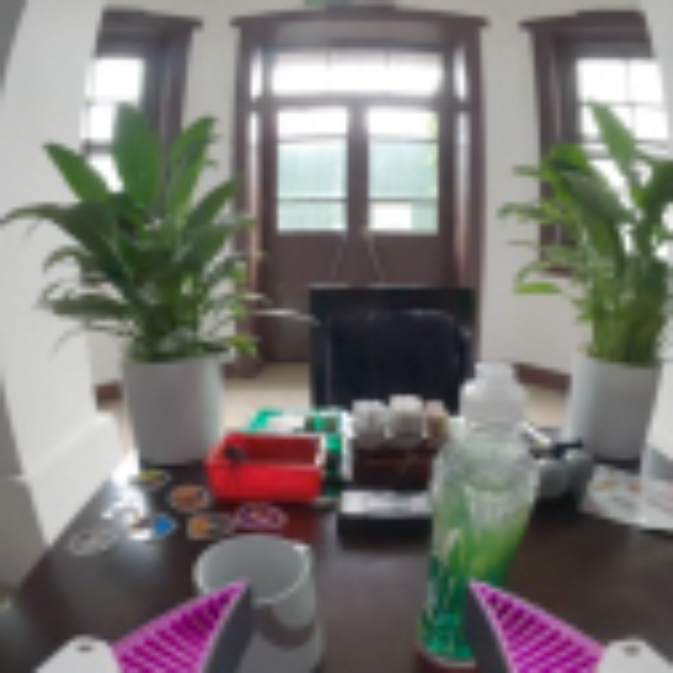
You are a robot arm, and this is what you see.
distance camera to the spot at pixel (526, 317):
303.7cm.
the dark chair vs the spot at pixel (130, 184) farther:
The dark chair.
